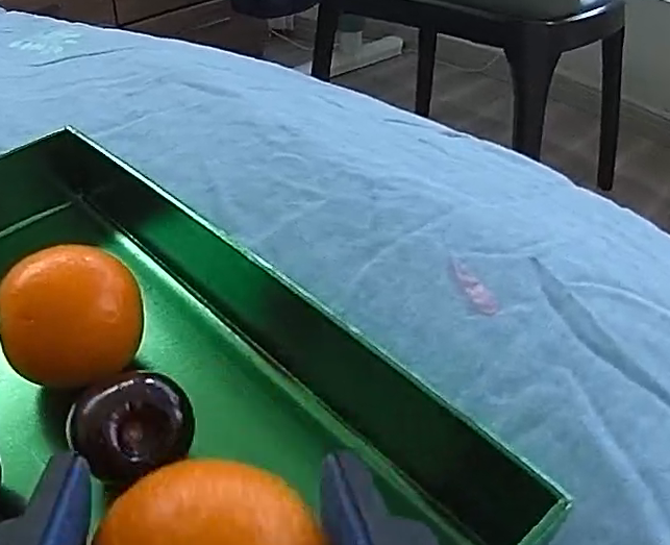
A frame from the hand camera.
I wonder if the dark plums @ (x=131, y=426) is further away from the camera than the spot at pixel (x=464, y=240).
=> No.
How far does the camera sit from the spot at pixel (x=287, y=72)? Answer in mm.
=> About 387 millimeters from the camera.
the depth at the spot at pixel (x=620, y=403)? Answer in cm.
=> Depth: 15.4 centimeters.
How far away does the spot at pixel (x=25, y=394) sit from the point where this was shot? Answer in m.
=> Its depth is about 0.167 meters.
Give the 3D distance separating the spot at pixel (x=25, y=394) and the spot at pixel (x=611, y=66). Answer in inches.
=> Close to 46.7 inches.
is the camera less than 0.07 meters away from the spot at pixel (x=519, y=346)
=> No.
